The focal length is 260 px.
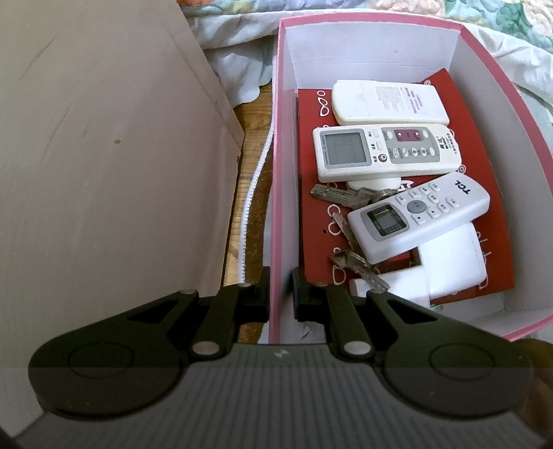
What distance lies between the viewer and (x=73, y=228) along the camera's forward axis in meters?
0.086

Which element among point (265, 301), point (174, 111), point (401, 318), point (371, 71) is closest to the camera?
point (401, 318)

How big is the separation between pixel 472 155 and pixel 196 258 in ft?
0.873

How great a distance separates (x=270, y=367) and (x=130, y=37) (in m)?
0.169

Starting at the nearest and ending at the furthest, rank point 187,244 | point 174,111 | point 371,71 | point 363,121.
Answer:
point 174,111
point 187,244
point 363,121
point 371,71

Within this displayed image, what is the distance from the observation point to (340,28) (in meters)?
0.209

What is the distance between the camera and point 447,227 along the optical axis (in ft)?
0.559

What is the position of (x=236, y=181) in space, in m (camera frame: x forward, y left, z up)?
(0.276, 0.048, 0.038)

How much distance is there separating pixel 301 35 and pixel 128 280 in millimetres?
265

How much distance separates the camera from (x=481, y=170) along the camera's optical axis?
0.183m

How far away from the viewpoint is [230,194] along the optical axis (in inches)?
10.04

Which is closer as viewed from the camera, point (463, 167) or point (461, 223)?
point (461, 223)

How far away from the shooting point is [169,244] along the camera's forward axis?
0.159m

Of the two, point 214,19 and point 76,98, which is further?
point 214,19

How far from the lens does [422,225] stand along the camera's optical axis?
173 mm

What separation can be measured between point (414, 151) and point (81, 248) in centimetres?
24.6

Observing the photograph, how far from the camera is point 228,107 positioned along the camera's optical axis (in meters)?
0.247

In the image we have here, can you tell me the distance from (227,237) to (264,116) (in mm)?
158

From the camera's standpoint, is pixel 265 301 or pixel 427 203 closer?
pixel 265 301

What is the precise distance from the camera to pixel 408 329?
0.062 meters

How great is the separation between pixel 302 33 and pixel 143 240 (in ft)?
0.792

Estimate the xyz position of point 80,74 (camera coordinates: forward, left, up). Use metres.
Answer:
(0.078, 0.092, 0.065)

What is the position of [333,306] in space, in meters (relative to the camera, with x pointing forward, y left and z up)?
(0.080, -0.017, -0.030)
